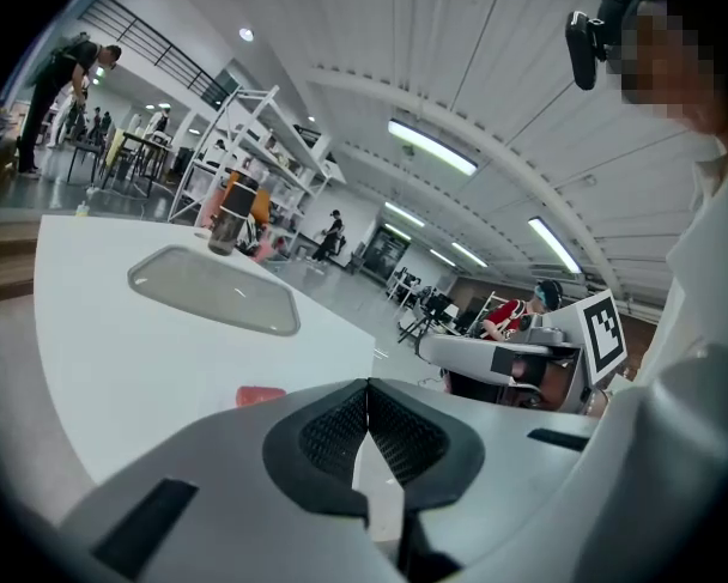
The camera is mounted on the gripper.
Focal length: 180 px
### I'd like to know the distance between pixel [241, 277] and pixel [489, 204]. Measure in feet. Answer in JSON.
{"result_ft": 12}

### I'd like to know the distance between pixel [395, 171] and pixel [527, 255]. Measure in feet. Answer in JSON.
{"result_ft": 11}

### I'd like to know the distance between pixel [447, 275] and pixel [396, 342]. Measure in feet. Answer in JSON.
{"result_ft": 9}

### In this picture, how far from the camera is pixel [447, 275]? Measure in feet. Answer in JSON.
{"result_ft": 15}

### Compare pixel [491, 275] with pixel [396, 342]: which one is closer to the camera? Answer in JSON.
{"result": "pixel [396, 342]"}

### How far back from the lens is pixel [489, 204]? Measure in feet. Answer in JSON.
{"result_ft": 8}

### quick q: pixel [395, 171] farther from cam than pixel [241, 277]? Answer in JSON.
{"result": true}

